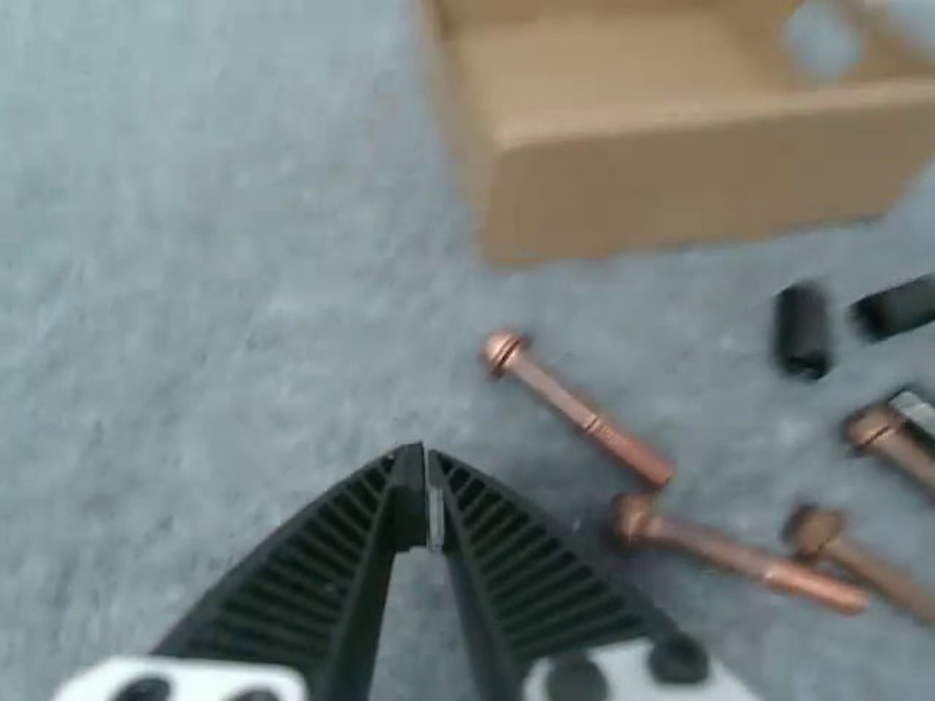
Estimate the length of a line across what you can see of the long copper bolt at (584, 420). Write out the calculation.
Physical span ≈ 7.4 cm
Endpoints: (488, 340), (662, 486)
Apparent span = √((662 - 488)² + (486 - 340)²) = 227 px
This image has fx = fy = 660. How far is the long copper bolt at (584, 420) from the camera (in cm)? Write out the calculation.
Distance = focal length × physical span / apparent span = 660 × 7.4 / 227 = 21.5 cm
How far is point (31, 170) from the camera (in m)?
0.29
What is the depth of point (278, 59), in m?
0.35
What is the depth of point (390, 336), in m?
0.25
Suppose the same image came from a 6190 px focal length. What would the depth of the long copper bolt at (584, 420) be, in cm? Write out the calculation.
Distance = focal length × physical span / apparent span = 6190 × 7.4 / 227 = 201.8 cm
